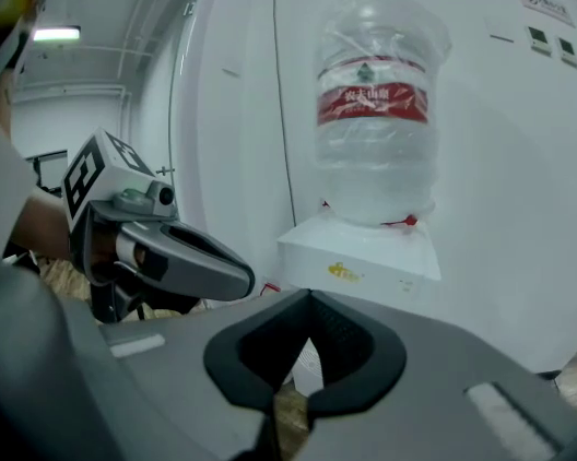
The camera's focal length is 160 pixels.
Please report the distance between the lens and the surface at (x=284, y=143). Report lengths in centimetres.
Approx. 54.5 cm

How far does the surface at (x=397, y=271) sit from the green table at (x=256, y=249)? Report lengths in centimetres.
Not found

depth of the surface at (x=437, y=222)
Report lengths in centimetres.
Approx. 34.2 cm

Can you tell if the bottle is more than 8.2 cm away from the camera? Yes or no?
Yes

